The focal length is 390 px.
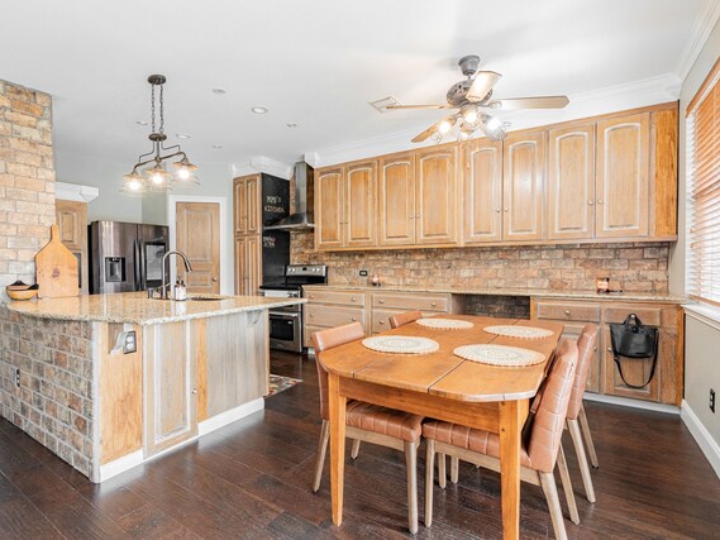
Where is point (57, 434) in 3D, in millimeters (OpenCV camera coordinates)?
(-1783, 969, 2215)

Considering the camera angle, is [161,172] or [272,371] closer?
[161,172]

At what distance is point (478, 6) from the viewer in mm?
2182

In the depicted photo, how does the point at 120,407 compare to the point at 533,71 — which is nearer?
the point at 120,407

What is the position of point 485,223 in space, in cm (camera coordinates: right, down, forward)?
(124, -46, 390)

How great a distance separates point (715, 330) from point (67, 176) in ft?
21.6

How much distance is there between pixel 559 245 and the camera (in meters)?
3.84

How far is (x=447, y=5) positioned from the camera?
7.13ft

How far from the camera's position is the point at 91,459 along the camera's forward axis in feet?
6.51

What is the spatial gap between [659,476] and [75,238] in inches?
232

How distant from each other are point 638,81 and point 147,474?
4384 millimetres

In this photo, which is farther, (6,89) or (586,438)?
(6,89)

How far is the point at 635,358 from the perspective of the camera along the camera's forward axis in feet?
10.0

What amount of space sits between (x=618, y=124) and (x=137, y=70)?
3823mm

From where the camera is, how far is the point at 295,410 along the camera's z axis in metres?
3.01

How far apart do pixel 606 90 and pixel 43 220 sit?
476 cm

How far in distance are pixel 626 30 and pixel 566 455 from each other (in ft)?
8.58

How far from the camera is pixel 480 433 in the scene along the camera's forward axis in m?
1.53

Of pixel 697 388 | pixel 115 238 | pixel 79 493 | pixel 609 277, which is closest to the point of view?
pixel 79 493

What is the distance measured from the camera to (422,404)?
1.48 meters

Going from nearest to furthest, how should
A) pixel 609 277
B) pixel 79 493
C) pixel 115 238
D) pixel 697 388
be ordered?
pixel 79 493, pixel 697 388, pixel 609 277, pixel 115 238

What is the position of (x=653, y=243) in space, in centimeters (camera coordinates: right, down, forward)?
(253, -23, 346)

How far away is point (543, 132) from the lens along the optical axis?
3.61 m
